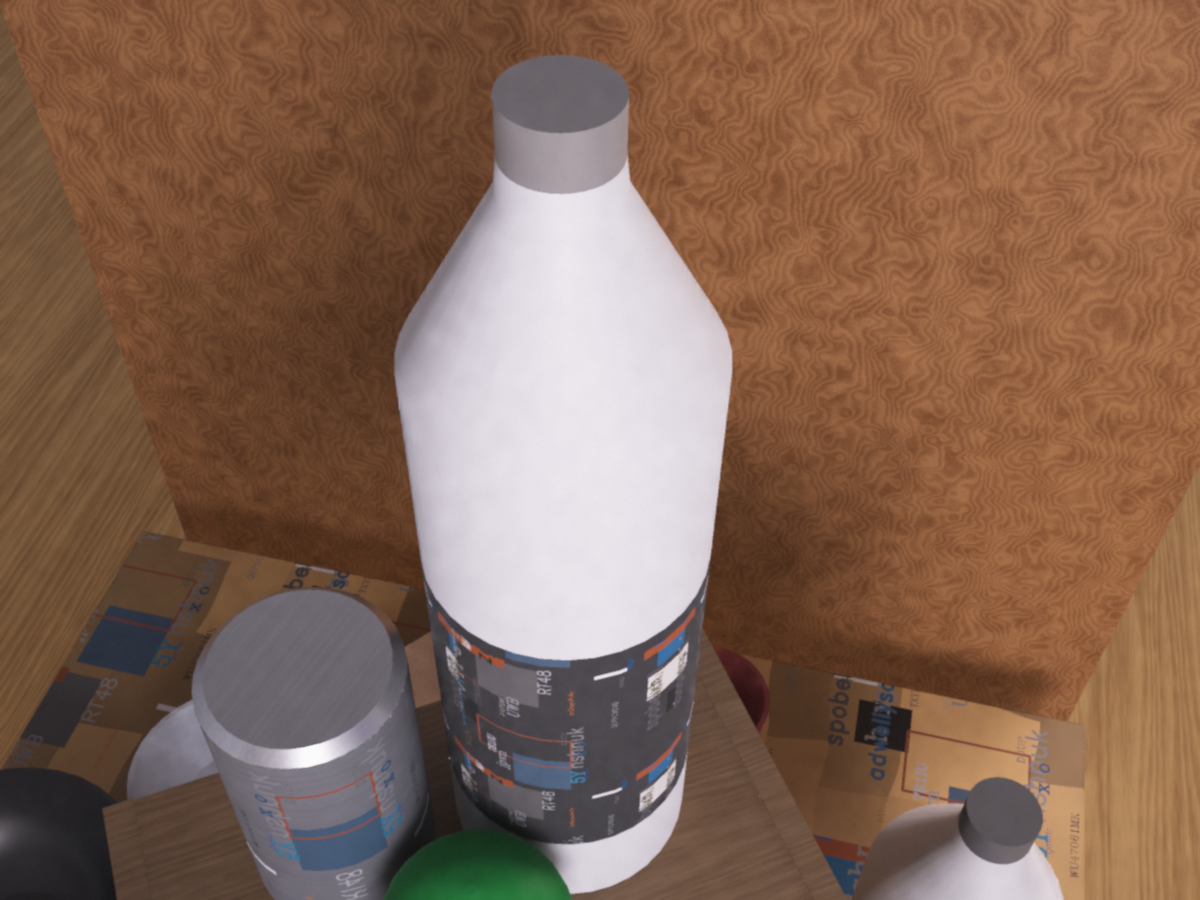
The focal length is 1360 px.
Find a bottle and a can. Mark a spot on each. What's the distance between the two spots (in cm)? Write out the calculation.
Bottle: pixel (565, 483), depth: about 32.5 cm
Can: pixel (317, 742), depth: about 40.1 cm
Gap across the image: about 10.9 cm
Depth gap = 40.1 - 32.5 = 7.6 cm
Straight-line distance = sqrt(gap across the image^2 + depth gap^2) = sqrt(10.9^2 + 7.6^2) = 13.3 cm
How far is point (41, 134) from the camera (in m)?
2.67
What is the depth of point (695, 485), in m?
0.35
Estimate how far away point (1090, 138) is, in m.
0.67
